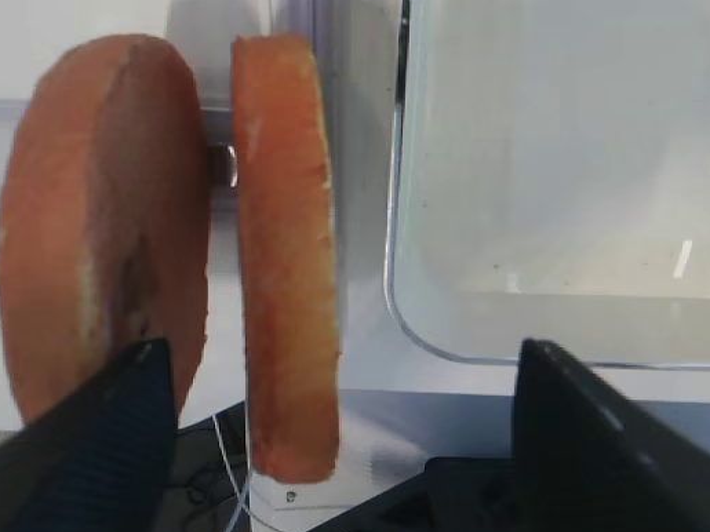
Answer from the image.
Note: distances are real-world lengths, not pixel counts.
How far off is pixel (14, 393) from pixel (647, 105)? About 17.4 cm.
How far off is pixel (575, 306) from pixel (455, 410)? About 31.9 cm.
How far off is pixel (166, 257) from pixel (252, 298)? About 4.3 cm.
